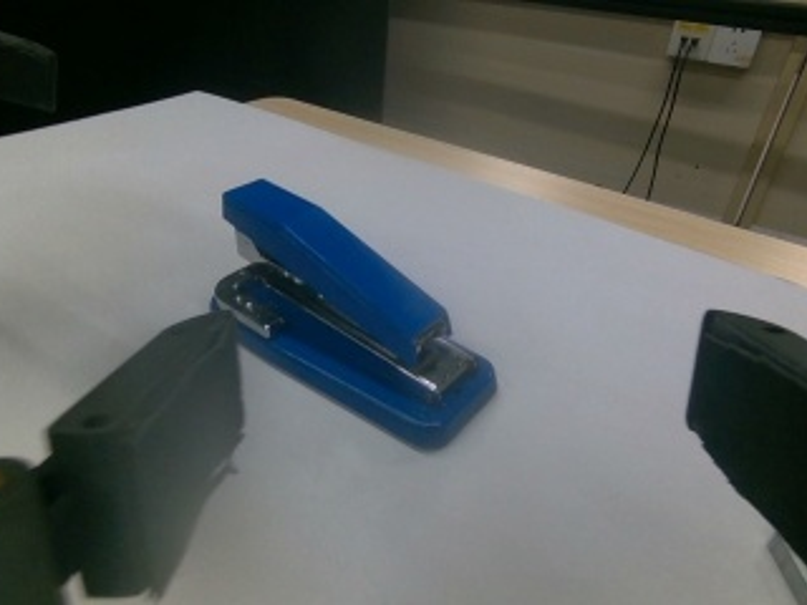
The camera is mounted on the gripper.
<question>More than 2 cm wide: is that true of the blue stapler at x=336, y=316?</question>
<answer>yes</answer>
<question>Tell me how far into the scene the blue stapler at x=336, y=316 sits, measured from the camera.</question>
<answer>Its depth is about 22.2 cm.</answer>
